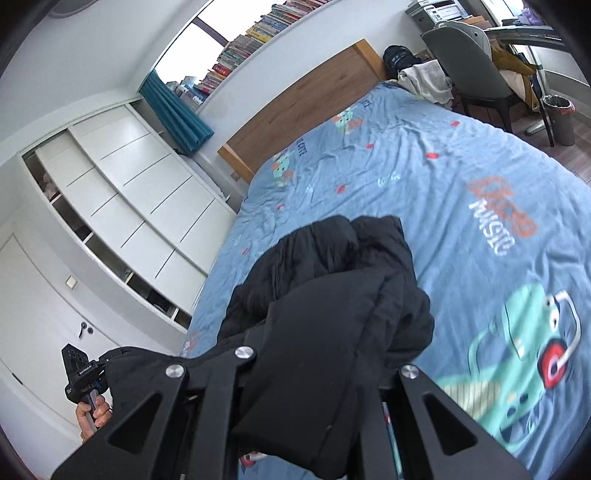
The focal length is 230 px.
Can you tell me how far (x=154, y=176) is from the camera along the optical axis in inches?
55.65

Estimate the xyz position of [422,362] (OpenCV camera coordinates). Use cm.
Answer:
(17.8, 15.5, 24.6)

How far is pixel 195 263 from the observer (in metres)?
1.46

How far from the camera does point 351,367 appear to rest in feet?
0.24

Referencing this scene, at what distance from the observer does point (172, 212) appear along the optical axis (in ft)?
4.78

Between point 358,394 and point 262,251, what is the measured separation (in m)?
0.83

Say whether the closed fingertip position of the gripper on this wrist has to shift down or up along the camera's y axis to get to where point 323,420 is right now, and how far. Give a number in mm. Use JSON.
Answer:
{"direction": "down", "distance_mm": 17}

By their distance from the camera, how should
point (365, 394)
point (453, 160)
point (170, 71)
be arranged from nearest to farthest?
point (365, 394)
point (453, 160)
point (170, 71)

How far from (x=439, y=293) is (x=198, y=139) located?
6.455 feet

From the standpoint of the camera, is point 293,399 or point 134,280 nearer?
point 293,399

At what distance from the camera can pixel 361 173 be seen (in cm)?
75.7

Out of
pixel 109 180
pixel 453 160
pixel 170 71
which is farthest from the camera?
pixel 170 71

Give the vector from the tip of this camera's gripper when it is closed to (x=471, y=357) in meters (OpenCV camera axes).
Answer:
(0.226, 0.102, 0.067)

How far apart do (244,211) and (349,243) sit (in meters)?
1.27

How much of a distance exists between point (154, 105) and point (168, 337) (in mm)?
1990

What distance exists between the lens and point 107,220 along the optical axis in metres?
1.03

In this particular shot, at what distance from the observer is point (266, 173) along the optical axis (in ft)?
5.14

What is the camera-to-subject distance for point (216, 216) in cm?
180.1

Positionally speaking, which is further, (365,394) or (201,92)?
(201,92)

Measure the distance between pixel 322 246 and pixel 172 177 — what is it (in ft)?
5.31

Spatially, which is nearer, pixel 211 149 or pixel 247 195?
pixel 247 195

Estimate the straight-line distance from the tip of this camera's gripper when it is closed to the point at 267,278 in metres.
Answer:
0.27

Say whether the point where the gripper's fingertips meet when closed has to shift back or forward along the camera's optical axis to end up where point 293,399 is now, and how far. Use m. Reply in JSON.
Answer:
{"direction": "back", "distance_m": 0.066}

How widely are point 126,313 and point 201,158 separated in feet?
4.95

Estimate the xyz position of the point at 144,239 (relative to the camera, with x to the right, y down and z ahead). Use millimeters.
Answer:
(-938, -57, 1226)

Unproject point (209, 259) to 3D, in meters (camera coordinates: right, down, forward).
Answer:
(-0.599, 0.077, 1.584)

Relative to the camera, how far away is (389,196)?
56.2 cm
